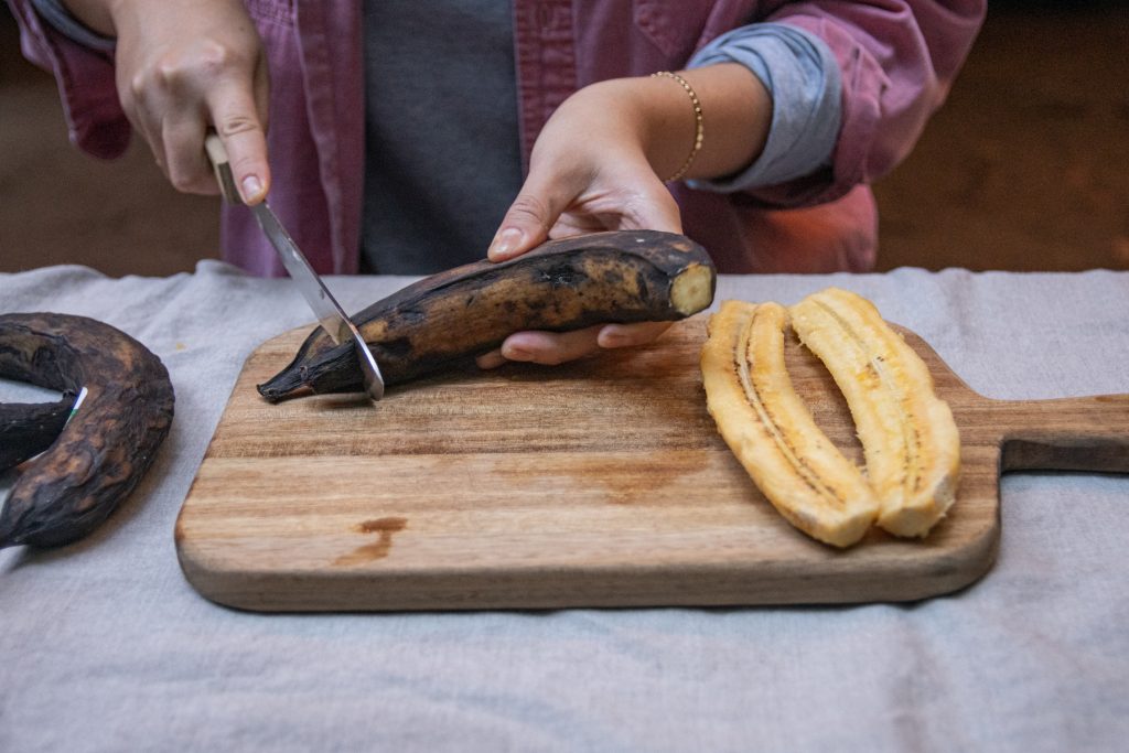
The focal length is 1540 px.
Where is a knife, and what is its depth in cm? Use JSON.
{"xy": [299, 272], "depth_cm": 76.0}
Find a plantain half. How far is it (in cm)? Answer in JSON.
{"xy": [509, 304], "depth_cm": 76.6}
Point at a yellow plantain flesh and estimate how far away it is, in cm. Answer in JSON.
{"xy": [886, 408], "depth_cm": 71.4}
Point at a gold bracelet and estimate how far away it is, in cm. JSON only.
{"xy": [697, 124], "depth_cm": 87.4}
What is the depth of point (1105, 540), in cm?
68.3
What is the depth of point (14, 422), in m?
0.73
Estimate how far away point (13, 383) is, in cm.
81.3
